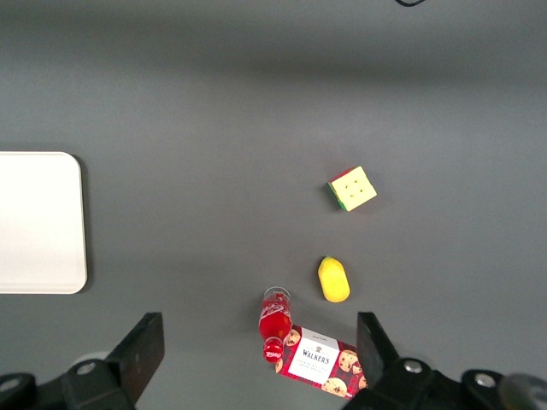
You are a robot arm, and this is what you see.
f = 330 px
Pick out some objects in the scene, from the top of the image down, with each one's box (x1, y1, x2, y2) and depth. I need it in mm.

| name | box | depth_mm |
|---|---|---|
| white tray | [0, 152, 87, 294] | 615 |
| yellow toy cube | [328, 167, 377, 211] | 547 |
| yellow mango | [318, 256, 350, 302] | 574 |
| red soda bottle | [259, 287, 292, 363] | 493 |
| red cookie box | [275, 325, 367, 400] | 598 |

